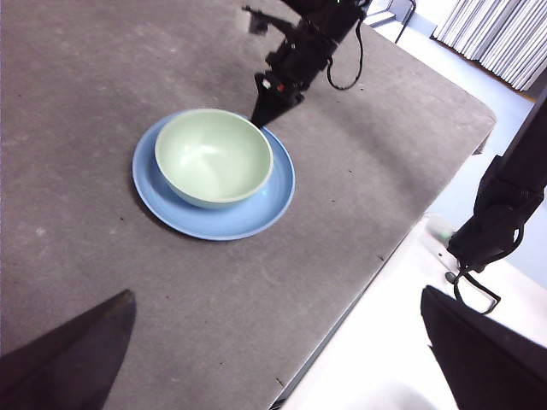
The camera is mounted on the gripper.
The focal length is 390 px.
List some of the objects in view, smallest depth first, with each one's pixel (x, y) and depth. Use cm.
- blue plate: [256, 213]; 49.8 cm
- light green bowl: [209, 158]; 51.9 cm

